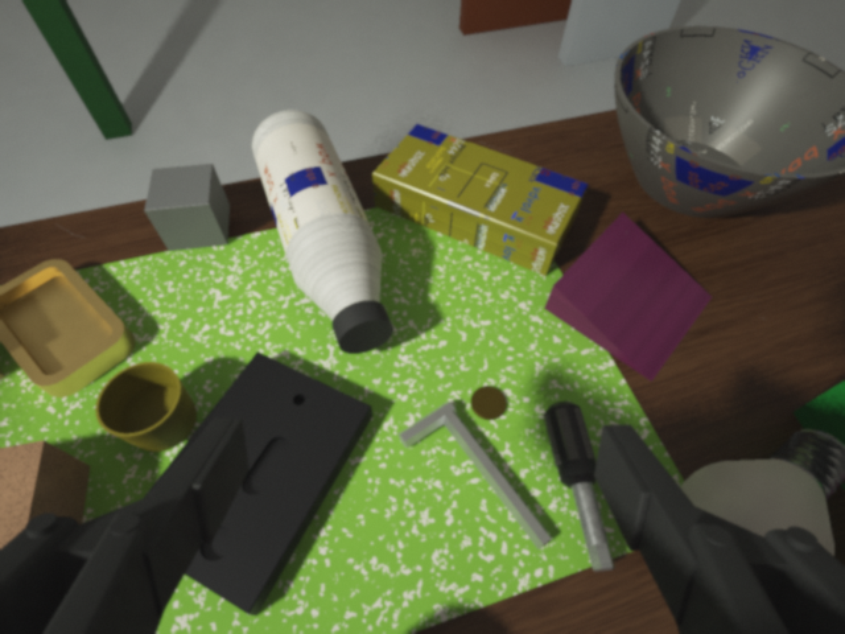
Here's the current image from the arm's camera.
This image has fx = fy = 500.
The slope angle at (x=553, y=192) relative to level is 0°.
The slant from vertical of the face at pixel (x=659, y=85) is 30°.
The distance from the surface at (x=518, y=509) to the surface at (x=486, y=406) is 2 inches.
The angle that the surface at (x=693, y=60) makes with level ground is 65°.
